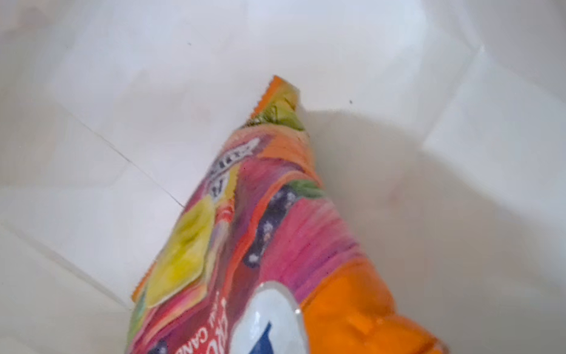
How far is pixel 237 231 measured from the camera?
0.384 feet

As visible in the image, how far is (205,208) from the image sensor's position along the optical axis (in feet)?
0.475

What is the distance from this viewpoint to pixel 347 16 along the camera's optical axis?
187 mm

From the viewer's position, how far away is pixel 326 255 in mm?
86

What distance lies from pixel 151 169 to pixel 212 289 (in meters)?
0.111

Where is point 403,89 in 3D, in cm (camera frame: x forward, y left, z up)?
(17.0, -4.7, 3.1)

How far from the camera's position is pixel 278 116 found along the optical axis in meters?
0.162

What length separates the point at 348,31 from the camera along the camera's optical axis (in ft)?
0.608

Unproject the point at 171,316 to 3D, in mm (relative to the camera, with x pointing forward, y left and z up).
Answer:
(127, 37, -43)

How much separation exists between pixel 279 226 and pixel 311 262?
1.7 cm

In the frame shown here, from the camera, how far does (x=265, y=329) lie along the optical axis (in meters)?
0.086

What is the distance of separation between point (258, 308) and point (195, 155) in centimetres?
12.9

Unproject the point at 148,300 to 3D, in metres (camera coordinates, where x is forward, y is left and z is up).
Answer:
(0.147, 0.051, -0.044)

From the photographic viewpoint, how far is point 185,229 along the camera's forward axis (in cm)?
14.9

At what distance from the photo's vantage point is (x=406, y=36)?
0.570 feet
